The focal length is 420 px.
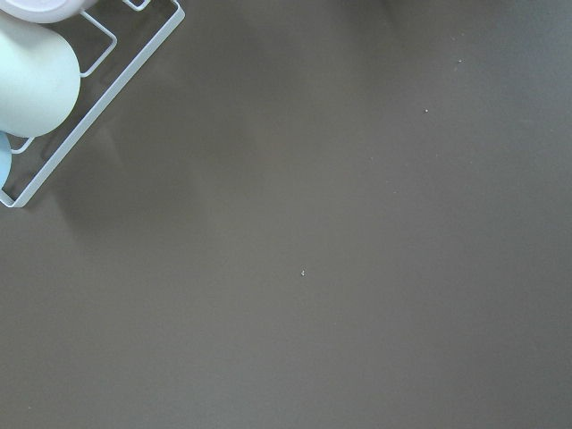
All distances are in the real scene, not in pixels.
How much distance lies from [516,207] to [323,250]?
166mm

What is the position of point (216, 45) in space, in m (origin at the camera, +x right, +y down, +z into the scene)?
(-0.061, -0.149, 0.361)

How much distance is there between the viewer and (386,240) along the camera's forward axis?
0.358 meters

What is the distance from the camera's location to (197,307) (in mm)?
370

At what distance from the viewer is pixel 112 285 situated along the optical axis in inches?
14.72

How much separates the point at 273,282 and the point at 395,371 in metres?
0.130

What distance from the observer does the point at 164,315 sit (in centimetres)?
37.2

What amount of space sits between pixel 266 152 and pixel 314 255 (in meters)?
0.099

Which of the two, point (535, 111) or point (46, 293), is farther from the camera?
point (46, 293)

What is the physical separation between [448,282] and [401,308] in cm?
4.5

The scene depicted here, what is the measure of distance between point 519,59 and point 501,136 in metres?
0.066

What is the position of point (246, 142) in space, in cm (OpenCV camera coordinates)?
(-3.5, -6.5, 36.3)

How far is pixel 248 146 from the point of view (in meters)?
0.363

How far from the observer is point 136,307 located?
1.225 ft

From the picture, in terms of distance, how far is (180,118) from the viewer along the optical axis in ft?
1.199

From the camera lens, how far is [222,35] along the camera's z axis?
0.361 meters

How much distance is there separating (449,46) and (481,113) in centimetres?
6.2

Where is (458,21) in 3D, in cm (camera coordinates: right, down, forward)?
(14.4, -16.4, 34.9)

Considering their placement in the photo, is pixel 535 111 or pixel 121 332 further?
pixel 121 332

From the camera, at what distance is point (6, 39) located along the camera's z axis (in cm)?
23.0
